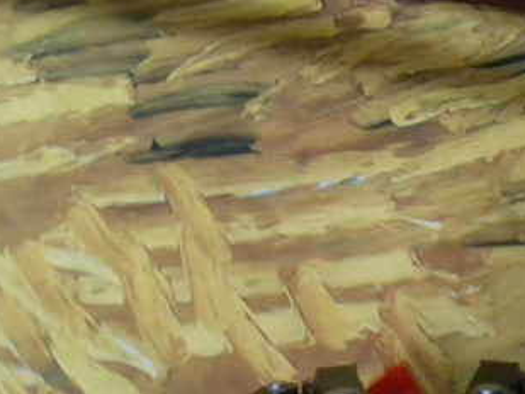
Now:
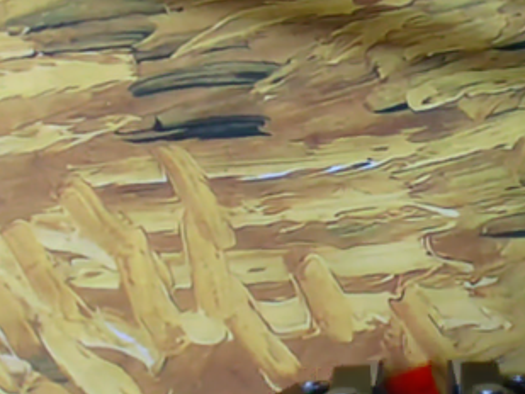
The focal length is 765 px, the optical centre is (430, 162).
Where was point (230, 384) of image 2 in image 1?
[230, 392]
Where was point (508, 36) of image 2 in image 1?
[484, 55]
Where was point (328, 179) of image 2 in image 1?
[317, 194]
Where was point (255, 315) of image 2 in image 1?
[252, 326]
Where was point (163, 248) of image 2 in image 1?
[164, 264]
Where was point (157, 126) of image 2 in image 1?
[154, 147]
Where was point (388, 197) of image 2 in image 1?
[374, 211]
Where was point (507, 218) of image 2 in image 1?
[489, 228]
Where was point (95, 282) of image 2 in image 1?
[101, 298]
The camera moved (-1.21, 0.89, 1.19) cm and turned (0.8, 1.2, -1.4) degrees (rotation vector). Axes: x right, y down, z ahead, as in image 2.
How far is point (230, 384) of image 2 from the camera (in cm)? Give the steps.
Match in image 1: (230, 392)
Lens distortion: small
Without the rotation = (230, 392) rotated by (-0.8, -1.2, 1.4) degrees = (206, 400)
Shift in x = 206 - 230 = -24 px
Pixels from centre = 206 - 430 = -224 px
Depth = (focal length * move right - pixels from centre * move ahead) / shift = (765 * (-1.21) - (-224) * 1.19) / (-24) = (-925.65 - (-266.56)) / (-24) = -659.09 / (-24) = 27.5 cm
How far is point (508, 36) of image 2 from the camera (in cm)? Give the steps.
Match in image 1: (484, 55)
Lens distortion: small
Without the rotation = (484, 55) rotated by (-0.8, -1.2, 1.4) degrees = (470, 67)
Shift in x = 470 - 508 = -38 px
Pixels from centre = 470 - 430 = 40 px
Depth = (focal length * move right - pixels from centre * move ahead) / shift = (765 * (-1.21) - 40 * 1.19) / (-38) = (-925.65 - 47.6) / (-38) = -973.25 / (-38) = 25.6 cm
